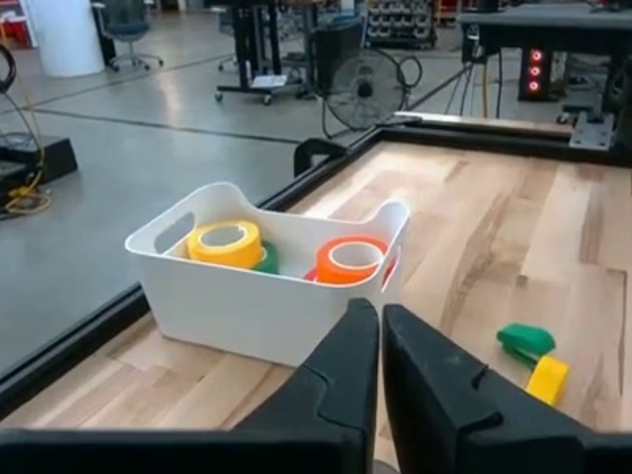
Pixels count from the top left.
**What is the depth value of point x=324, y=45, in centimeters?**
about 442.1 centimeters

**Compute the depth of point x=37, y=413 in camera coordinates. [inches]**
about 13.6 inches

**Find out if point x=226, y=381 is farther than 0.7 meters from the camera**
no

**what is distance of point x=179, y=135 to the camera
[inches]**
about 147.9 inches

